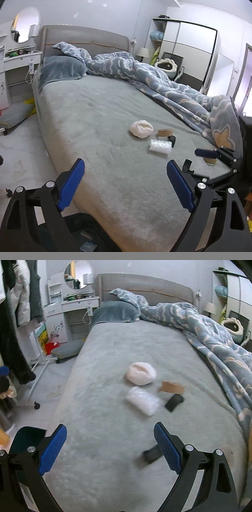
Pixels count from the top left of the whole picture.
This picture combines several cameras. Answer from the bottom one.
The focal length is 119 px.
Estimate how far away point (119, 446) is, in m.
0.17
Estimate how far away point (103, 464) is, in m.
0.15
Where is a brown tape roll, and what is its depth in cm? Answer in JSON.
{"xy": [172, 387], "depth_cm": 22.1}
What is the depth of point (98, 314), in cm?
84.3
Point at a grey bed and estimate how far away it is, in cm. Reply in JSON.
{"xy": [110, 353], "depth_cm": 39.8}
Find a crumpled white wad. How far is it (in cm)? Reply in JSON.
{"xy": [140, 373], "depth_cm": 24.8}
